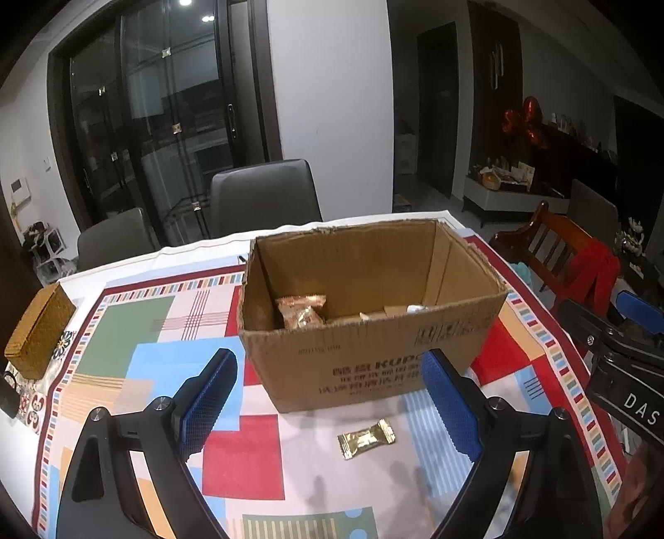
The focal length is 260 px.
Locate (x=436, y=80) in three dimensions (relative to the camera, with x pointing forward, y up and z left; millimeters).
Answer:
(2110, 2382, -1274)

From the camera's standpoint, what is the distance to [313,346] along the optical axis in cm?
18.7

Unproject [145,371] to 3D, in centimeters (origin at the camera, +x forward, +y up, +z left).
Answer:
(31.4, -14.3, 29.3)

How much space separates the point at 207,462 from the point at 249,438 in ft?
0.21

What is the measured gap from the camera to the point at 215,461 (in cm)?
21.9

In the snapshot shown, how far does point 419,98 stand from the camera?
2.62 meters

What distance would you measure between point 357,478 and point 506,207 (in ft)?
8.21

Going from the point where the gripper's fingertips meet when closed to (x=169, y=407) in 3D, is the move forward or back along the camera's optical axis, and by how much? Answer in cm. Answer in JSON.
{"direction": "back", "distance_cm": 6.6}

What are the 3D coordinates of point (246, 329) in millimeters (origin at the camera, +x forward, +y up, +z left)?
(190, -37, 64)

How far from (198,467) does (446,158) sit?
3.17 m

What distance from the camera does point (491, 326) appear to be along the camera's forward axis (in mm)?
211

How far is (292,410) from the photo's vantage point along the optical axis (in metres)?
0.26

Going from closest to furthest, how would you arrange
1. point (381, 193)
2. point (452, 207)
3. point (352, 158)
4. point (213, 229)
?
1. point (213, 229)
2. point (352, 158)
3. point (381, 193)
4. point (452, 207)

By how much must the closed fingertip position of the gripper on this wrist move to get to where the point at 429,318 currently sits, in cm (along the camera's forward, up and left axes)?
(5.4, 0.7, -7.8)

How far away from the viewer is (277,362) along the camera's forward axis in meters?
0.20

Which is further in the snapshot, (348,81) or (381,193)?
(381,193)

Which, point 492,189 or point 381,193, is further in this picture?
point 492,189

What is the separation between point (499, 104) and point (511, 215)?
113.7 cm

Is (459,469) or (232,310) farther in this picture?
(232,310)

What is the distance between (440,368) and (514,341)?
0.33 metres

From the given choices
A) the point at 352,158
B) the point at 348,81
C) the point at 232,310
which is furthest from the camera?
the point at 352,158

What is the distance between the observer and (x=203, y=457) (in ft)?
0.72

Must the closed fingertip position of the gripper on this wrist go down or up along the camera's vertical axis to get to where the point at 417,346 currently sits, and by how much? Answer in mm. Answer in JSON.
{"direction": "down", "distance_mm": 21}

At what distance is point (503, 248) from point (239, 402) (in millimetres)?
798

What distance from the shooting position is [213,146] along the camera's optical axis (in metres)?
1.19

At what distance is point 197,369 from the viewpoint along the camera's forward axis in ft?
1.06

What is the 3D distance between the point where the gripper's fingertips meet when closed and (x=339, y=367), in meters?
0.09
